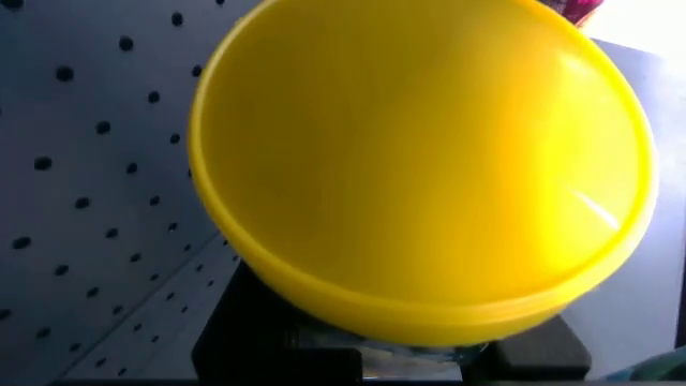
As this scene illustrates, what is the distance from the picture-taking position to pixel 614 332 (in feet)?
0.757

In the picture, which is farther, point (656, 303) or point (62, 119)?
point (656, 303)

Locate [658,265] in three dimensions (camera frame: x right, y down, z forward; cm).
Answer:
(23.4, 5.2, 26.1)

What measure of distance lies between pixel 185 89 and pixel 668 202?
38.8cm

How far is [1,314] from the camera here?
6.49 inches

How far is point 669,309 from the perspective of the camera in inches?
9.40

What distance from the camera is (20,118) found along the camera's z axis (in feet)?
0.468

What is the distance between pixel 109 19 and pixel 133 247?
12.1 cm

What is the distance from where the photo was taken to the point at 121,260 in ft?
0.663

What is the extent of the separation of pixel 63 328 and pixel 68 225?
0.062 metres

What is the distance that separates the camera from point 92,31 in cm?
15.1

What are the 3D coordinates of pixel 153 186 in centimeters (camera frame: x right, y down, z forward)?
(-11.1, -0.6, 20.2)

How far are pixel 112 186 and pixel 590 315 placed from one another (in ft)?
1.013

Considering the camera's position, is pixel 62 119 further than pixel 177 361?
No

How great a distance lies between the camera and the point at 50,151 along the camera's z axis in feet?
0.509

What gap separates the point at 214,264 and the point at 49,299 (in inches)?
4.03

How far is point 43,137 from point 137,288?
0.107 m

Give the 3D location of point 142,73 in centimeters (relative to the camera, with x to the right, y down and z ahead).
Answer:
(-10.1, -6.1, 17.3)

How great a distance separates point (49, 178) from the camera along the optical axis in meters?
0.158

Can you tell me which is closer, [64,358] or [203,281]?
[64,358]

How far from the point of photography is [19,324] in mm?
170
